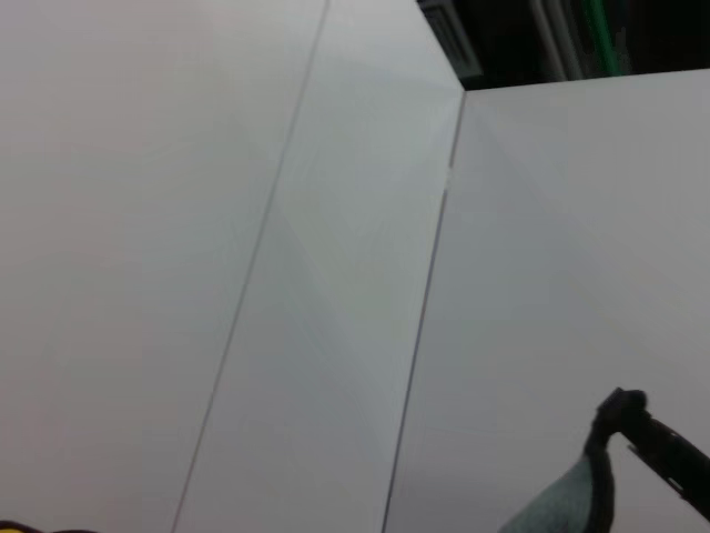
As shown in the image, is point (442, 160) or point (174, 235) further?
point (442, 160)

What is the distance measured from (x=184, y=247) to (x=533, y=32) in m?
3.206

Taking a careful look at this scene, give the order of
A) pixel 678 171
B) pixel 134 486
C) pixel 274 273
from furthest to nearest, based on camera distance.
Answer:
pixel 678 171
pixel 274 273
pixel 134 486

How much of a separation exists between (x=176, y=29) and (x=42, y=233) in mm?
223

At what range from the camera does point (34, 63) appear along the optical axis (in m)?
0.461

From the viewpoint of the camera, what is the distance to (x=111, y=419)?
0.515m

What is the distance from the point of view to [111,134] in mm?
516

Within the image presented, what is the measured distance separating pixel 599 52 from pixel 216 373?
10.578ft

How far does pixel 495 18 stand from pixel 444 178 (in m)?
2.488

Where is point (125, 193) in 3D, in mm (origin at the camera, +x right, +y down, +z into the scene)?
(-173, -59, 528)

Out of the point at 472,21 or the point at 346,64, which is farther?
the point at 472,21

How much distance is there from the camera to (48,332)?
47.1cm

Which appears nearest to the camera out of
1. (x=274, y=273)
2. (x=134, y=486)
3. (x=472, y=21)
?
(x=134, y=486)

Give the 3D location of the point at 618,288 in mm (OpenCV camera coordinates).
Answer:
(378, 26, 952)

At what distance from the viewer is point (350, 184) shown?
0.846 metres

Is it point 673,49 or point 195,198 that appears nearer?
point 195,198

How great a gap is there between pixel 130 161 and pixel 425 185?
608 mm

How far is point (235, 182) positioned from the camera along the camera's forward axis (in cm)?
64.6

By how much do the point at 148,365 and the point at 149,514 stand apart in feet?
0.387

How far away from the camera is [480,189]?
1116 mm

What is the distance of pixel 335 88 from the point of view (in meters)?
0.818

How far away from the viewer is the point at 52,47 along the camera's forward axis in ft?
1.552

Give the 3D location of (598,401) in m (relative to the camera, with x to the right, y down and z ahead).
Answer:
(0.327, 0.172, 0.891)
